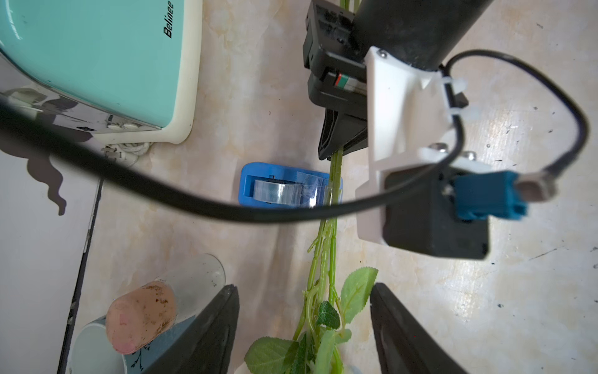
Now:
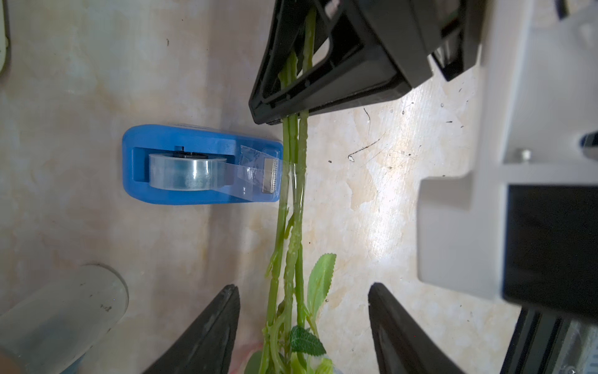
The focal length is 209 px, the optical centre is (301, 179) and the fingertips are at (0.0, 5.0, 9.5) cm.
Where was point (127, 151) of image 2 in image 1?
[243, 177]
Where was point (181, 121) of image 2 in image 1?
[274, 160]
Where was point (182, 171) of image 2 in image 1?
[271, 191]
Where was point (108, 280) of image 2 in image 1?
[216, 265]
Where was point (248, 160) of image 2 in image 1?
[309, 183]
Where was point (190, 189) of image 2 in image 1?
[274, 202]
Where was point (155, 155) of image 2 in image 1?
[258, 180]
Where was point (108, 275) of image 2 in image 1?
[217, 263]
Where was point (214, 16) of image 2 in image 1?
[298, 95]
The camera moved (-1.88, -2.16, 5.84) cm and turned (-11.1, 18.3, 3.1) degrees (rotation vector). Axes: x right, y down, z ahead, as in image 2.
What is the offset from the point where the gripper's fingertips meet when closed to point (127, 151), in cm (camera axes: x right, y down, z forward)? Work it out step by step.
Same point in image 1: (243, 177)
Lens distortion: small
Corrected for the turn = (243, 177) rotated by (11.1, -18.3, -3.1) degrees = (157, 138)
Shift in x = 157 - 127 = 30 px
Pixels from centre = 157 - 301 = -144 px
Depth = (focal length * move right - pixels from centre * move ahead) / shift = (209 * (-1.88) - (-144) * 5.84) / 30 = (-392.92 - (-840.96)) / 30 = 448.04 / 30 = 14.9 cm
Right of the camera = (x - centre x) * depth / focal length = (127 - 301) * 14.9 / 209 = -12.4 cm
Down from the camera = (y - centre y) * depth / focal length = (151 - 179) * 14.9 / 209 = -2.0 cm
Offset = (right, down, depth) - fingertips = (-12.4, -2.0, 14.9) - (0.0, 5.0, 9.5) = (-12.4, -7.0, 5.4) cm
Between the fingers? no
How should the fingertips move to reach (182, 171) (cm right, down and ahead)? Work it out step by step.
Same point in image 1: (271, 191)
Lens distortion: small, but non-square pixels can throw off triangulation
Estimated depth ≈ 14.0 cm
Right of the camera = (x - centre x) * depth / focal length = (182 - 301) * 14.0 / 209 = -8.0 cm
Down from the camera = (y - centre y) * depth / focal length = (171 - 179) * 14.0 / 209 = -0.5 cm
Offset = (right, down, depth) - fingertips = (-8.0, -0.5, 14.0) - (0.0, 5.0, 9.5) = (-8.0, -5.5, 4.5) cm
Between the fingers? no
